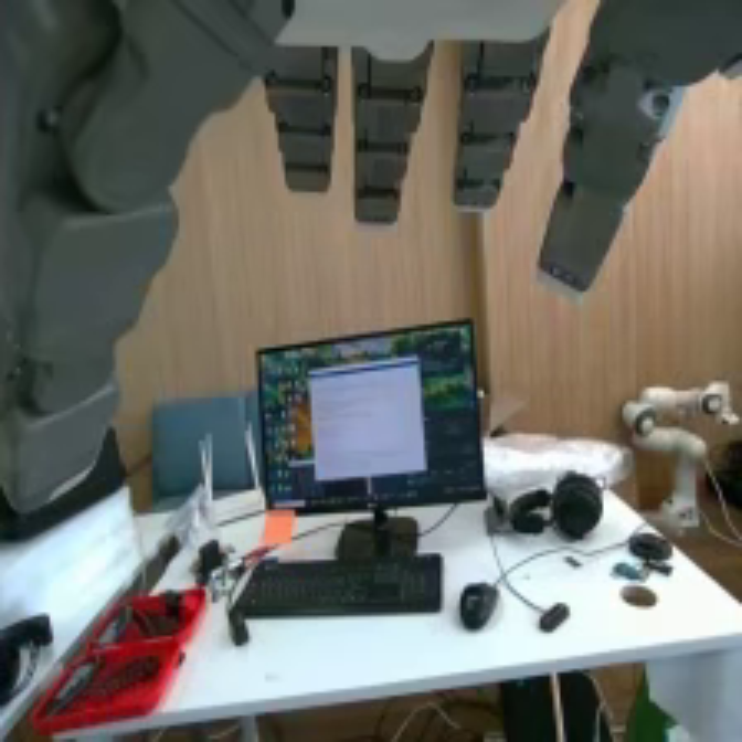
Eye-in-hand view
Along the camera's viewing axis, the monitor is 110.3 cm out.
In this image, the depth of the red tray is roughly 85.1 cm.
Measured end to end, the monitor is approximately 53.1 cm.
